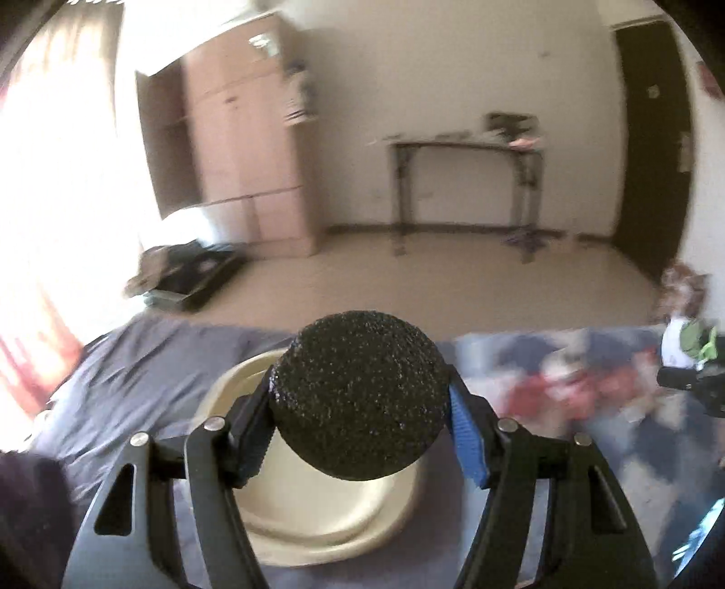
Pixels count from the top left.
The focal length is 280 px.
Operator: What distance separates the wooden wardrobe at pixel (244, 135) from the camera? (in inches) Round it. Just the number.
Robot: 49
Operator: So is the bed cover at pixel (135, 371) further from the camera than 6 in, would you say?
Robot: Yep.
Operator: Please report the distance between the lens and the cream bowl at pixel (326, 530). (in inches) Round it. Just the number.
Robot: 7
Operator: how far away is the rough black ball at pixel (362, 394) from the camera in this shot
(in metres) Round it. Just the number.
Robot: 0.08
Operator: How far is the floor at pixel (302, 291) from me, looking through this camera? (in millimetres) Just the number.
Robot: 1317
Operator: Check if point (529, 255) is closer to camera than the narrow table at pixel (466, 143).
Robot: Nope.
